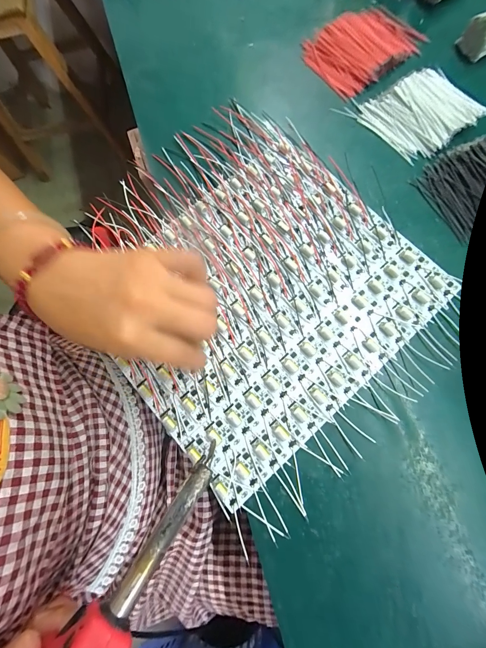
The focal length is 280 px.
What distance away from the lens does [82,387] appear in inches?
11.34

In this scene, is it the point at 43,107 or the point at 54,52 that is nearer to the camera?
the point at 54,52

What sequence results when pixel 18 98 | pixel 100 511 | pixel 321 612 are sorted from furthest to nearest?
pixel 18 98, pixel 100 511, pixel 321 612

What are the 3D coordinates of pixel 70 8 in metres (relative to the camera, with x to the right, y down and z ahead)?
(-0.598, -1.097, 0.984)

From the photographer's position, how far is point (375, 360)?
0.842 feet

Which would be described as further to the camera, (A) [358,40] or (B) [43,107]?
(B) [43,107]

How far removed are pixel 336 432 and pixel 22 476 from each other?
0.232m

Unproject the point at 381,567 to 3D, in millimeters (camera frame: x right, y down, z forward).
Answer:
(109, 192, 223)

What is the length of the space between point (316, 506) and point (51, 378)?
254mm

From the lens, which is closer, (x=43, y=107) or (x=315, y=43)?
(x=315, y=43)

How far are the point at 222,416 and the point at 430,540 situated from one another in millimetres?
191

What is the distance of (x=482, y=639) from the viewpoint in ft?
0.702

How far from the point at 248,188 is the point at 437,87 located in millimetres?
228

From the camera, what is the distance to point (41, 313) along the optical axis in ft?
0.628

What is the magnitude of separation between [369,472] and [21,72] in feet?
5.924

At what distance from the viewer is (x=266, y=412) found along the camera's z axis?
25.0 cm

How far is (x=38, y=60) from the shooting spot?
1.205m

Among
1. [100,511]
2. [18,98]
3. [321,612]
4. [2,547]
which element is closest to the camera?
[2,547]

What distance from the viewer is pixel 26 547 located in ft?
0.594

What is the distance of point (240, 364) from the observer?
260 millimetres

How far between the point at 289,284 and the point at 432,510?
22.3 centimetres

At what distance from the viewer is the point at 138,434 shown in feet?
1.008

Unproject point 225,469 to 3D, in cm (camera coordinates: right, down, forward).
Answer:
(-1.5, 12.4, 24.2)
